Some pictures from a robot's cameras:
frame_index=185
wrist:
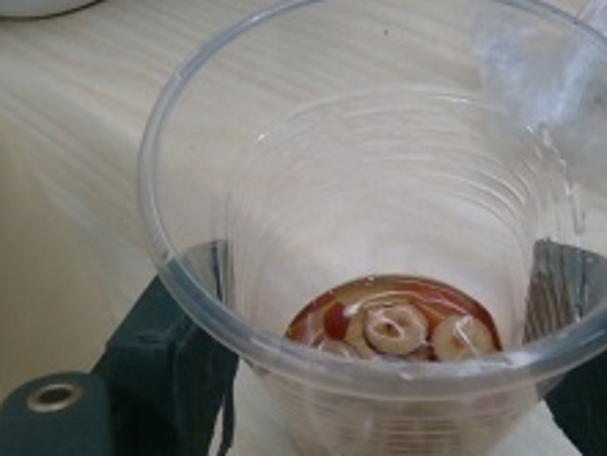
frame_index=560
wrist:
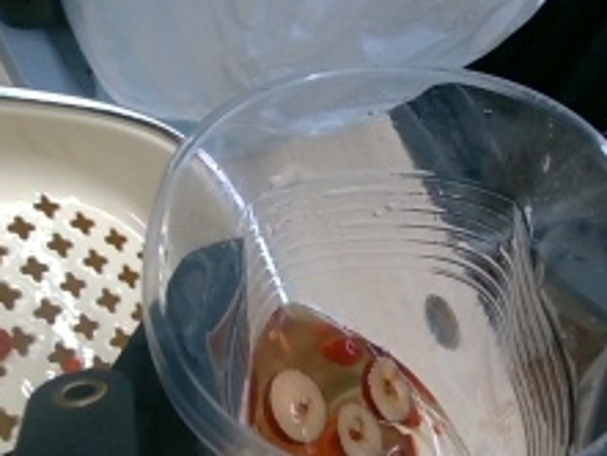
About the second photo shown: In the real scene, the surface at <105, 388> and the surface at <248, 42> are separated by 210 millimetres, point to point.
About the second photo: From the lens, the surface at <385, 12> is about 255 millimetres away.
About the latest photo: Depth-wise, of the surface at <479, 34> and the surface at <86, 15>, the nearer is the surface at <86, 15>.
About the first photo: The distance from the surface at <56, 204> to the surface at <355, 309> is 125 millimetres.
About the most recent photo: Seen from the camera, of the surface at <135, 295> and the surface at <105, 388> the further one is the surface at <135, 295>.
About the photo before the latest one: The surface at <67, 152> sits 223 millimetres from the camera.
